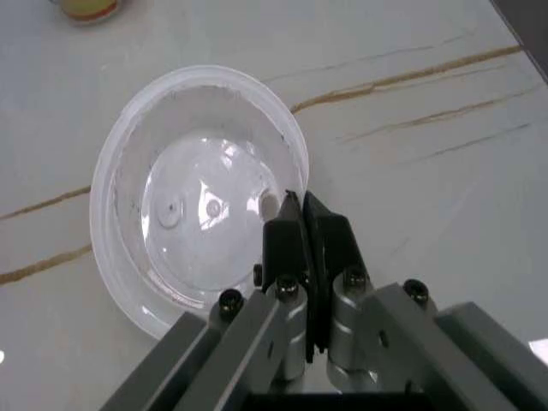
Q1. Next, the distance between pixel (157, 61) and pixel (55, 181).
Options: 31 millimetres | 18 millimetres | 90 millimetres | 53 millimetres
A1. 90 millimetres

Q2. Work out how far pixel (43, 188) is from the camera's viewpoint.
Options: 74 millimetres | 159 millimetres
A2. 159 millimetres

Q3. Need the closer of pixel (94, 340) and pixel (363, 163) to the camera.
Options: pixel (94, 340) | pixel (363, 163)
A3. pixel (94, 340)

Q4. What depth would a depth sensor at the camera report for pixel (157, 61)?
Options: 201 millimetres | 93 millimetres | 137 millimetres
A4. 201 millimetres

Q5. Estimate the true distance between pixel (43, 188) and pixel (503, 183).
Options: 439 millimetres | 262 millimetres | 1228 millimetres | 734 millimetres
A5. 262 millimetres

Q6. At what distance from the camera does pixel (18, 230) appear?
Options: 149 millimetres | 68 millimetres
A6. 149 millimetres

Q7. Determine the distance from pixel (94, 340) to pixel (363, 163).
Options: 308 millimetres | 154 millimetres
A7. 154 millimetres

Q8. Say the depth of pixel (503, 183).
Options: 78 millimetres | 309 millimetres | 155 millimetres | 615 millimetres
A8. 155 millimetres

